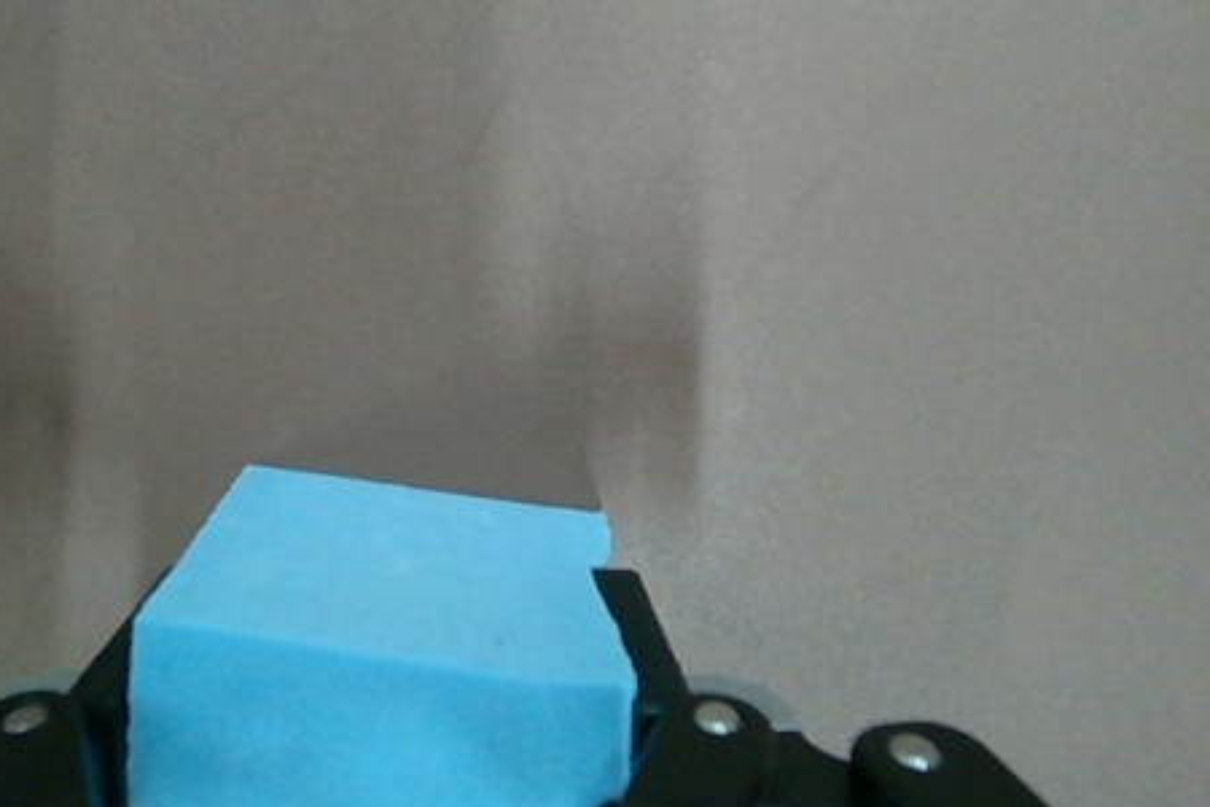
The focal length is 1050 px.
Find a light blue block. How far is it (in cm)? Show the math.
Position in the image: (383, 687)
Endpoints: (133, 682), (630, 709)
Apparent span = √((630 - 133)² + (709 - 682)²) = 498 px
Physical span ≈ 5.5 cm
Depth = focal length × physical span / apparent span = 1050 × 5.5 / 498 = 11.6 cm
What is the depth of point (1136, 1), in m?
0.168
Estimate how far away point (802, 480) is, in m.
0.175
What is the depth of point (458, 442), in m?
0.174
